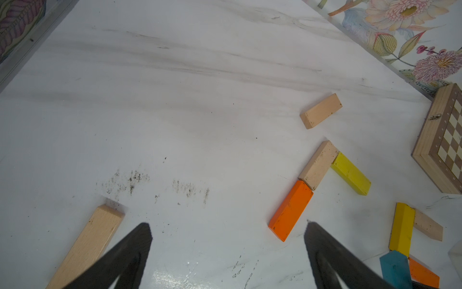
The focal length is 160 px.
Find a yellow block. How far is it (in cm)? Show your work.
Location: (342, 166)
Opposite edges: (335, 158), (368, 191)
Apparent size = sqrt((368 - 335)^2 + (191 - 158)^2) = 47 px
Actual size ≈ 8.9 cm
Distance from the camera = focal length * actual size / apparent size = 160 * 8.9 / 47 = 30.3 cm
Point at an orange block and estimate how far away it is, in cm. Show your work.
Location: (291, 209)
Opposite edges: (275, 234), (306, 184)
Apparent size = sqrt((306 - 275)^2 + (234 - 184)^2) = 59 px
Actual size ≈ 8.8 cm
Distance from the camera = focal length * actual size / apparent size = 160 * 8.8 / 59 = 23.9 cm
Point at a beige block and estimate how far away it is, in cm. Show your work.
Location: (313, 173)
Opposite edges: (311, 158), (327, 170)
Apparent size = sqrt((327 - 311)^2 + (170 - 158)^2) = 20 px
Actual size ≈ 3.3 cm
Distance from the camera = focal length * actual size / apparent size = 160 * 3.3 / 20 = 26.4 cm
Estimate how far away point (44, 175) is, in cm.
18.7
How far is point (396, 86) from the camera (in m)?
0.393
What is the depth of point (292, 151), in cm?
28.3
